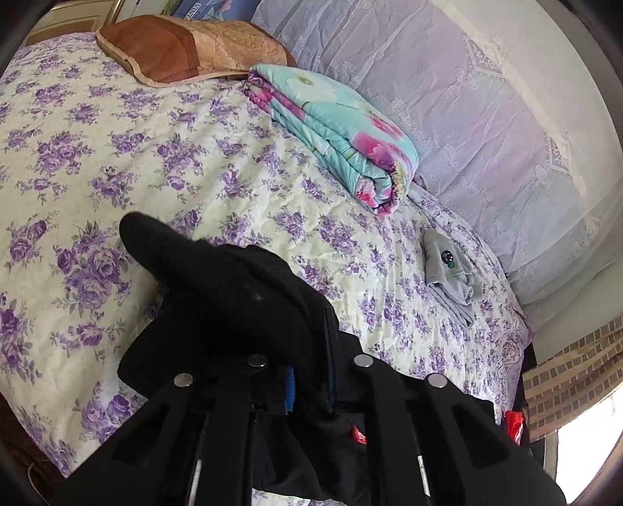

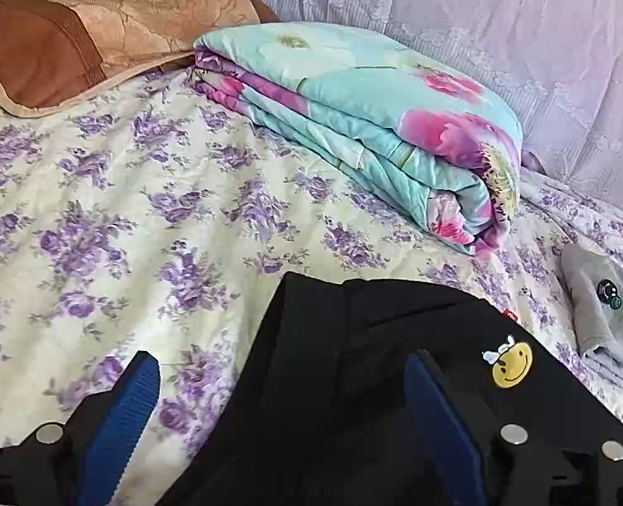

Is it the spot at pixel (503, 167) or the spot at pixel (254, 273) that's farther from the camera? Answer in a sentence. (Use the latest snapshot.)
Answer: Between the spot at pixel (503, 167) and the spot at pixel (254, 273), the one lying at greater depth is the spot at pixel (503, 167).
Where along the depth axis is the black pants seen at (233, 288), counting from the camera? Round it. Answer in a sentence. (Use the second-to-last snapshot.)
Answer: The z-distance from the camera to the black pants seen at (233, 288) is 8cm.
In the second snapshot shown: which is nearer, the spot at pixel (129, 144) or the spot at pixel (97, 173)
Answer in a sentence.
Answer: Of the spot at pixel (129, 144) and the spot at pixel (97, 173), nearest the camera position is the spot at pixel (97, 173).
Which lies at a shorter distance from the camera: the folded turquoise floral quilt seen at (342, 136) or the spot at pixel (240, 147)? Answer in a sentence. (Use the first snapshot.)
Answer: Checking the folded turquoise floral quilt seen at (342, 136) against the spot at pixel (240, 147), the one with less depth is the spot at pixel (240, 147).
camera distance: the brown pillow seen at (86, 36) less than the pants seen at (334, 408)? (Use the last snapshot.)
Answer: no
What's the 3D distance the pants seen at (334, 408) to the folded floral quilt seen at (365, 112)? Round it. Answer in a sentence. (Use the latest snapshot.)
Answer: As the crow flies, the pants seen at (334, 408) to the folded floral quilt seen at (365, 112) is 31cm.
